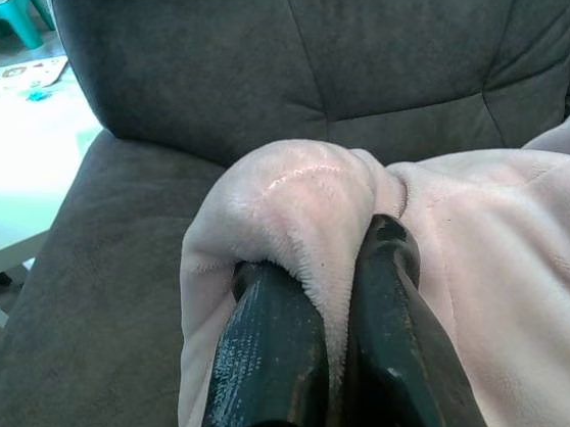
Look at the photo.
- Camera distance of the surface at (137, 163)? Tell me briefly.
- 51.8 centimeters from the camera.
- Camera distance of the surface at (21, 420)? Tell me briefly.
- 28.8 centimeters from the camera.
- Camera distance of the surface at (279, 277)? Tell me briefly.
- 6.7 centimeters from the camera.
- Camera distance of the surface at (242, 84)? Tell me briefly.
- 49.7 centimeters from the camera.
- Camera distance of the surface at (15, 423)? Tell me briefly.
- 28.7 centimeters from the camera.
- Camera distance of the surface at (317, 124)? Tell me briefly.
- 53.7 centimeters from the camera.
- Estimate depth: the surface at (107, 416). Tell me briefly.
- Maybe 28.7 centimeters.
